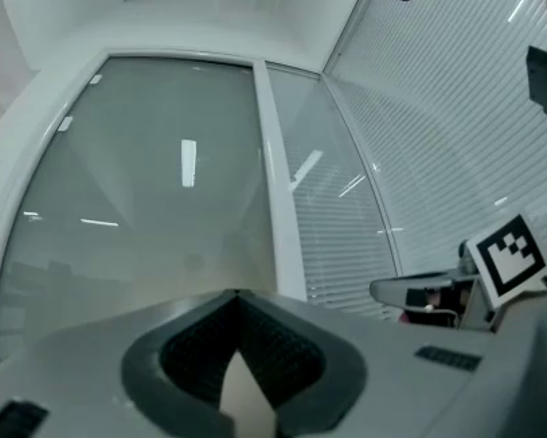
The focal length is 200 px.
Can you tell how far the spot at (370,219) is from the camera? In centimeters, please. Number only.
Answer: 75.2
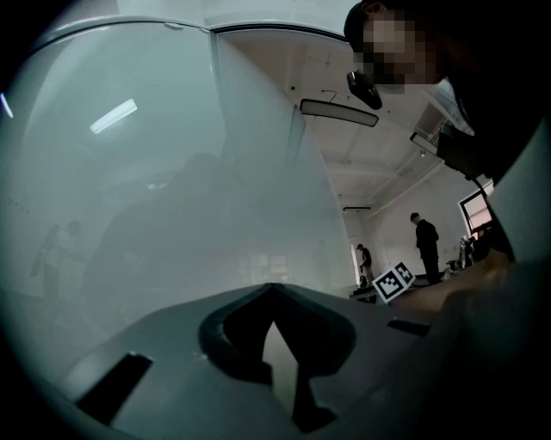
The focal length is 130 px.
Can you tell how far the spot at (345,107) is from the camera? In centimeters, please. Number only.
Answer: 122.1
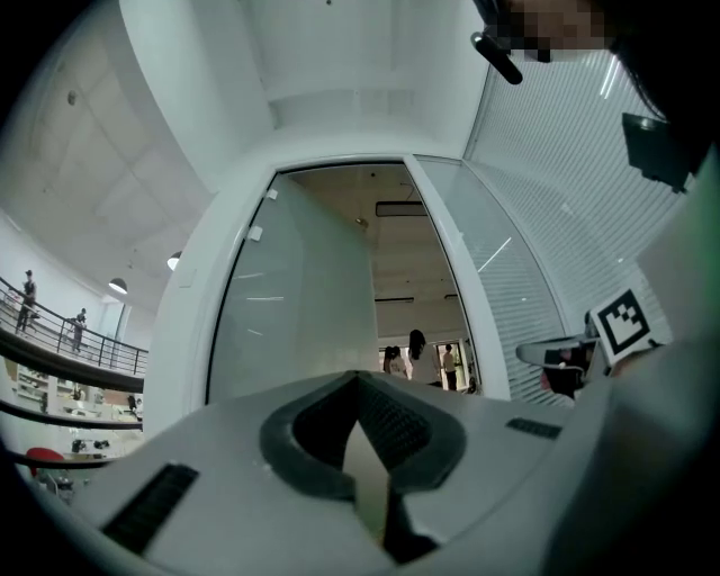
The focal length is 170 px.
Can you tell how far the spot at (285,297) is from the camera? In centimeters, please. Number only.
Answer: 77.6
